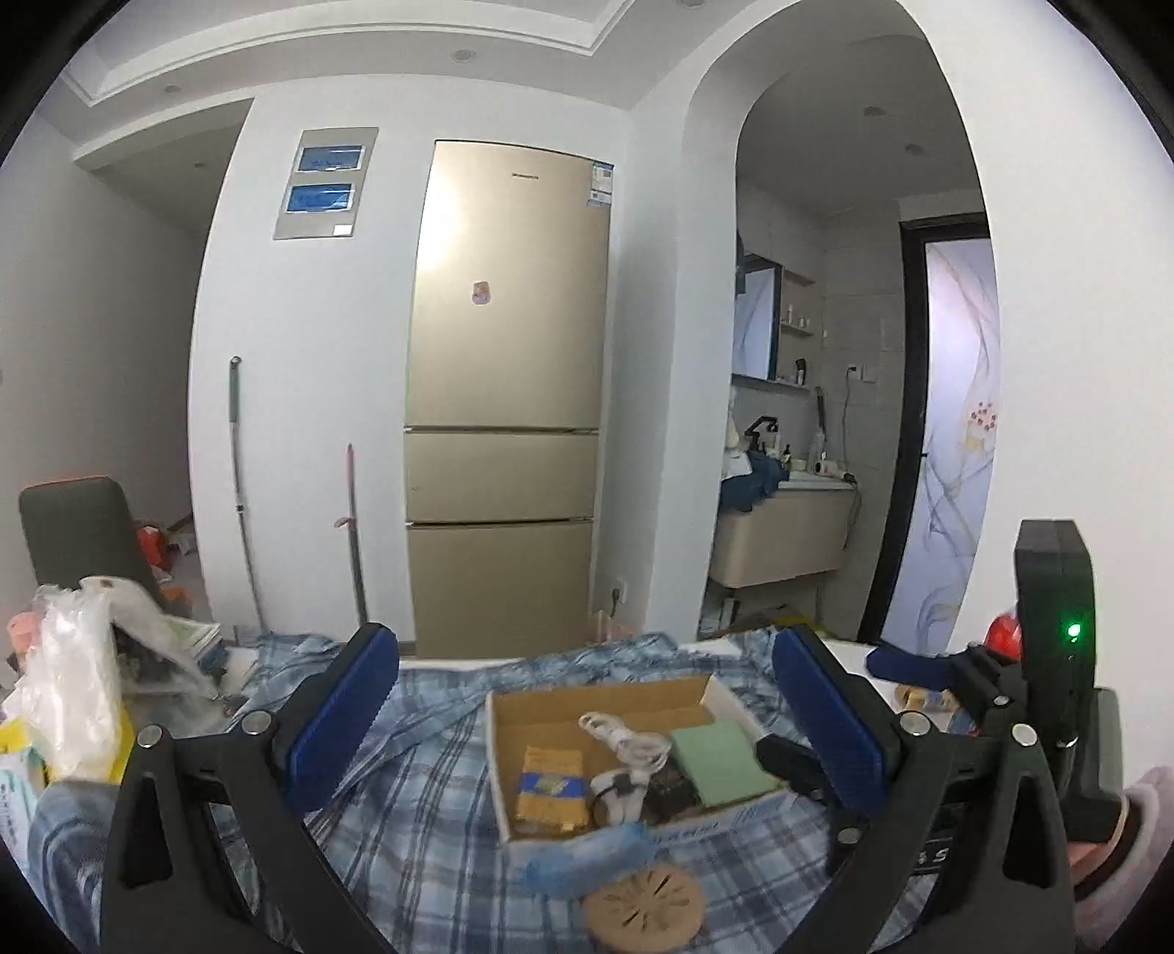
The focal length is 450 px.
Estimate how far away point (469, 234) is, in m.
0.990
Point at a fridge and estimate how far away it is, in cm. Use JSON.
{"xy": [511, 263], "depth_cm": 104.7}
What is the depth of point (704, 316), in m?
1.357
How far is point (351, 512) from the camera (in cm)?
122.4
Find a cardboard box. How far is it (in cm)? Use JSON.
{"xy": [544, 720], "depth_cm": 41.0}
